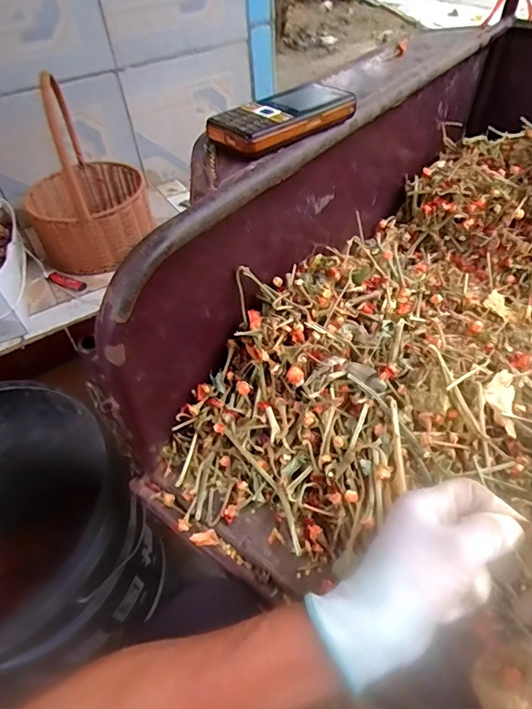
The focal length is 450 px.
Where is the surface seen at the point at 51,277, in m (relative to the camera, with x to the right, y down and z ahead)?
(-0.402, -0.145, 0.840)

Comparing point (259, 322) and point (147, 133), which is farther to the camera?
point (147, 133)

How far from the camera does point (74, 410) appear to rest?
60.7cm

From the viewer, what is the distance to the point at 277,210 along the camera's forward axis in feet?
1.36

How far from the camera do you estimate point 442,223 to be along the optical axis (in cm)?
60.9

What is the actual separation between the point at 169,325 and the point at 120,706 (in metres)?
0.25

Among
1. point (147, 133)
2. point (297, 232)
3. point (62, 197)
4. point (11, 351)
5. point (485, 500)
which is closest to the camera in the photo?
point (485, 500)

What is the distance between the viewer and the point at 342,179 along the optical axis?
0.49 m

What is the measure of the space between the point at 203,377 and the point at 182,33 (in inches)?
31.06

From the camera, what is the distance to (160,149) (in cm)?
106.8

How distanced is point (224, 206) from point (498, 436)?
30.9cm

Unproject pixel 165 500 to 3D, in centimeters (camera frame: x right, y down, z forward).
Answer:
(-9.2, 13.3, 40.7)

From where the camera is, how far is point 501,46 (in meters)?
0.68

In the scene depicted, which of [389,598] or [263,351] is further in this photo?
[263,351]

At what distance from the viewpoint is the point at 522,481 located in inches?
14.88

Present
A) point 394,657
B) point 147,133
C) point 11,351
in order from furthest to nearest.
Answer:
point 147,133 > point 11,351 > point 394,657

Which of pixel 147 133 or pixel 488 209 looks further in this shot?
pixel 147 133

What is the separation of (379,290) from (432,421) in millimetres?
156

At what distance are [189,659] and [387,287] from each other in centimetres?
37.9

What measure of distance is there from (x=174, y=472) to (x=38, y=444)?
1.183 ft

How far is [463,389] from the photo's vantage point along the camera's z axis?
40.2 cm

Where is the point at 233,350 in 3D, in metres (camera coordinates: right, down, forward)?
(-0.032, -0.004, 0.443)

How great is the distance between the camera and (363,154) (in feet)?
1.67
